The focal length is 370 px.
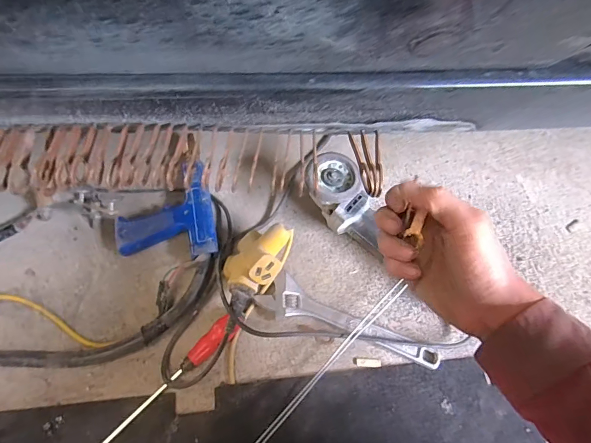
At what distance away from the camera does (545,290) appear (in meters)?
0.608

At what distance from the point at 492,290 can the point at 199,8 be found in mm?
245

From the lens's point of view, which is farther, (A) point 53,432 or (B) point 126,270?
(B) point 126,270

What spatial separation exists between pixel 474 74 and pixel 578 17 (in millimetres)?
61

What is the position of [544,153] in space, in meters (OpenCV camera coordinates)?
(0.483, -0.132, 0.719)

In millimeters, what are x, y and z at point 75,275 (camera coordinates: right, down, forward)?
(-350, 86, 578)

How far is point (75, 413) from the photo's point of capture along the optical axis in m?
0.484

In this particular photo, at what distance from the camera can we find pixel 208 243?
0.567 m

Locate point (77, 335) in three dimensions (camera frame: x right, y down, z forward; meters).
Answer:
(-0.321, 0.167, 0.534)

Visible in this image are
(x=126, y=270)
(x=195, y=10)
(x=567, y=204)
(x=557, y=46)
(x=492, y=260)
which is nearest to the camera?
(x=195, y=10)

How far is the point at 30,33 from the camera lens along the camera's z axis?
0.570 feet

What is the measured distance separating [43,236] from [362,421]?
57.5 cm

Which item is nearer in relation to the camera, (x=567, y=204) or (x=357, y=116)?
(x=357, y=116)

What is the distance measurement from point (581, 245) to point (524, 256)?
110 millimetres

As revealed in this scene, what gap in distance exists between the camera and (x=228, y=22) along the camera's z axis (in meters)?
0.174

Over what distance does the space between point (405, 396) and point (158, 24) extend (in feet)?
1.758

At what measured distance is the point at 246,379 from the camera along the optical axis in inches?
20.32

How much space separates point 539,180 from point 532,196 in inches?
1.52

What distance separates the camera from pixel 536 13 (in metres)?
0.180

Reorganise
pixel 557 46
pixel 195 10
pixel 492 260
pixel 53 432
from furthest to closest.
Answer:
pixel 53 432, pixel 492 260, pixel 557 46, pixel 195 10

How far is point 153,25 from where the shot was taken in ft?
0.568

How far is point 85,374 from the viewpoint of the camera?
51.3 centimetres

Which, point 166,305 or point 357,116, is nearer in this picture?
point 357,116
